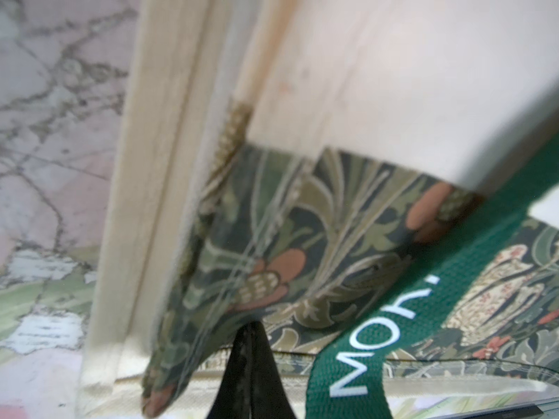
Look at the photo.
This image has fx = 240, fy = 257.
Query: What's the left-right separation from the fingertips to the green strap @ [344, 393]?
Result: Best guess: 4.0cm to the right.
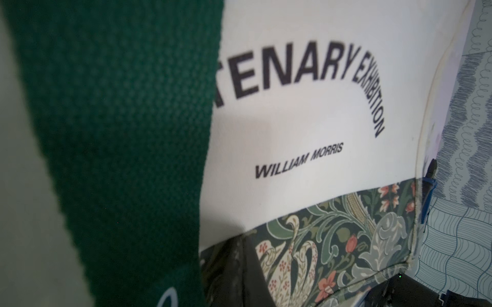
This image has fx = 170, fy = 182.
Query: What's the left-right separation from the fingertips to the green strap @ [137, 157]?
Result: Best guess: 3.1cm to the left.
